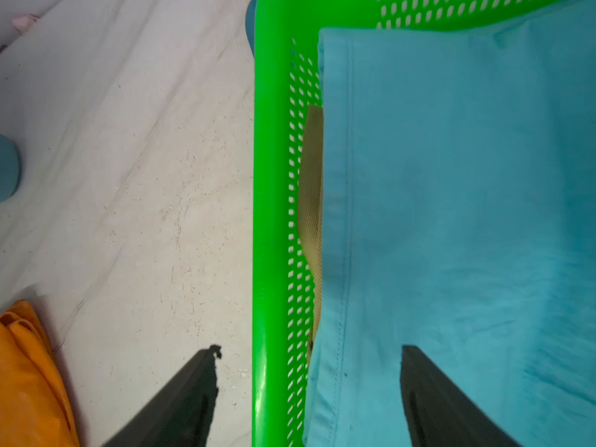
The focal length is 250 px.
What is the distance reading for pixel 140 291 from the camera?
31.6cm

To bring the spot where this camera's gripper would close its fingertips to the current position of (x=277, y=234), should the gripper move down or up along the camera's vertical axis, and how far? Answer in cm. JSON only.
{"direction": "up", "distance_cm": 4.4}

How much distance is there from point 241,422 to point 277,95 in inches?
11.68

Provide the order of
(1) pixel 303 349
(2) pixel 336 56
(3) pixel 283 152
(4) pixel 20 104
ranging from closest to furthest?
(2) pixel 336 56 → (3) pixel 283 152 → (1) pixel 303 349 → (4) pixel 20 104

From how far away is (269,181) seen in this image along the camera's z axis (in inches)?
5.83

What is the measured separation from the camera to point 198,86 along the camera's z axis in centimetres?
28.4

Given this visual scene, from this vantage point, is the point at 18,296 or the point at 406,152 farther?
the point at 18,296

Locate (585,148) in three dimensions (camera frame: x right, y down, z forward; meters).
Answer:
(0.142, -0.034, 0.118)

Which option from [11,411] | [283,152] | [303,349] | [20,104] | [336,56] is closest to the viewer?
[336,56]

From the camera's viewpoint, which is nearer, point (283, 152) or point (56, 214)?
point (283, 152)

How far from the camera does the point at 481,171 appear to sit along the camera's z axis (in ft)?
0.42

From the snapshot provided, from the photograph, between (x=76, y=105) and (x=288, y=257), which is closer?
(x=288, y=257)

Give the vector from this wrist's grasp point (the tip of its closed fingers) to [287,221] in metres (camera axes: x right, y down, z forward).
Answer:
(-0.010, -0.051, 0.061)

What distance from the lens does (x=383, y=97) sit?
5.13 inches

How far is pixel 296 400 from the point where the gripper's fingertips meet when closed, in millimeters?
95

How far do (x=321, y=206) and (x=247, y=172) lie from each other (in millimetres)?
143

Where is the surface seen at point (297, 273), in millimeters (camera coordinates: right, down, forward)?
(0, 31, 167)

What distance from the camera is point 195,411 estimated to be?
8.3 centimetres

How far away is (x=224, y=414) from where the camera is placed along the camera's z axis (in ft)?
0.91

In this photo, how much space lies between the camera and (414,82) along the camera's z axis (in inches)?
5.10

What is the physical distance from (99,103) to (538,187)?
46.3cm

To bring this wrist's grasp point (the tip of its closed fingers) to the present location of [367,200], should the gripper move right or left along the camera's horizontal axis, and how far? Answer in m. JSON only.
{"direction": "right", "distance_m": 0.034}

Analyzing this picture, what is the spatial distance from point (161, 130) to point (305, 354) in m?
0.28

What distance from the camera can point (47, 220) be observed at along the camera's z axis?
37.8 cm

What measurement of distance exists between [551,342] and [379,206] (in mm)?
111

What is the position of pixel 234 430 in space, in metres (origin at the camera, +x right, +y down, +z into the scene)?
(-0.067, 0.206, 0.272)

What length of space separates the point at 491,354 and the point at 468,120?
0.12 metres
